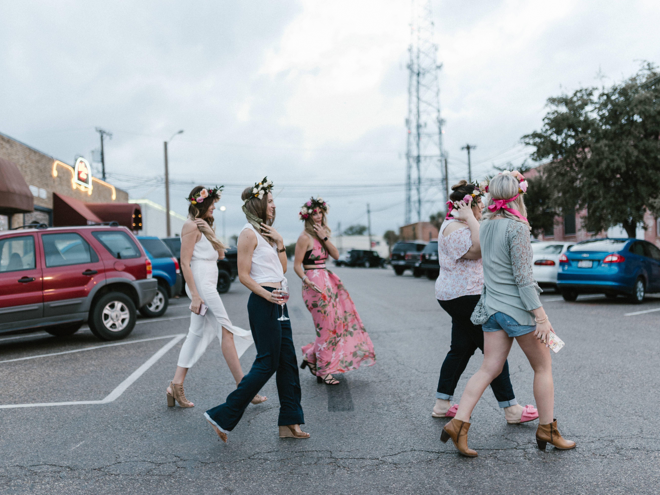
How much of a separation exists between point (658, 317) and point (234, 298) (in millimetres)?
10213

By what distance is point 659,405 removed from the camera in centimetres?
482

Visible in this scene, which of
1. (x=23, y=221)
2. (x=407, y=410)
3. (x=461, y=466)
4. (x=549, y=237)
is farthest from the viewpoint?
(x=549, y=237)

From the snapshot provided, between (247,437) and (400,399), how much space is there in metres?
1.56

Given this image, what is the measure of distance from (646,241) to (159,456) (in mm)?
12488

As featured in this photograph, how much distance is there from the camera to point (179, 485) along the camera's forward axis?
11.0ft

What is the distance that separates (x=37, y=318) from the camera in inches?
313

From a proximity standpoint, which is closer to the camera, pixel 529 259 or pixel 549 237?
pixel 529 259

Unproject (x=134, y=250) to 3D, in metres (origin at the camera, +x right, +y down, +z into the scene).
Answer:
(-3.18, 0.04, 9.43)

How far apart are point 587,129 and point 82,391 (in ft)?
66.4

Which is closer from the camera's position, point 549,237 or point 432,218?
point 549,237

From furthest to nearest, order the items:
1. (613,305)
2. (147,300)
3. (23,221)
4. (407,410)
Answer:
1. (23,221)
2. (613,305)
3. (147,300)
4. (407,410)

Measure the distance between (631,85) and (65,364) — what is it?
2066 cm

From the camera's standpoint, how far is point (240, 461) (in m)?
3.72

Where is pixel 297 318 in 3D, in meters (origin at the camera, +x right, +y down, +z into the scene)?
(-0.63, 1.37, 11.26)

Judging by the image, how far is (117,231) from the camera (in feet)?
30.8

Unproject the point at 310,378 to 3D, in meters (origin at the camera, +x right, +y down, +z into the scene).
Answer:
(-0.21, 1.37, 6.10)

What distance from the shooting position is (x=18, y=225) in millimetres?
18790

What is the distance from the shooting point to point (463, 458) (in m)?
3.73

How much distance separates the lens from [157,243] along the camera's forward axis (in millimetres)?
13383

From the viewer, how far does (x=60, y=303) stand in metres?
8.14

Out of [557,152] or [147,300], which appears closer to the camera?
[147,300]

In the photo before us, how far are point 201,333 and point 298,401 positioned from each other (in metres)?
1.34
